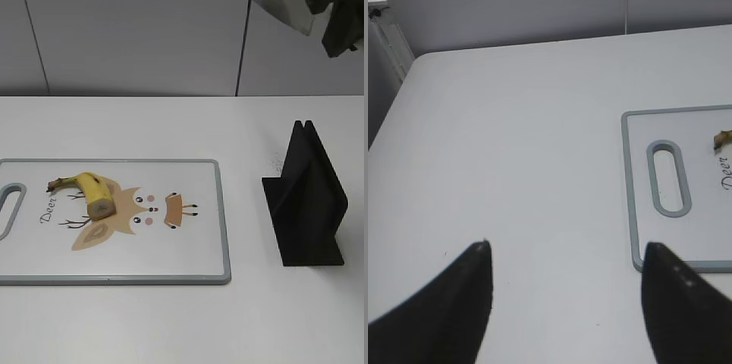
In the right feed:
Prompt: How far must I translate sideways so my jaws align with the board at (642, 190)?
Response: Right by 9.1 cm.

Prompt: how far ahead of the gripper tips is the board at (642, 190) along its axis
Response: Approx. 29.2 cm.

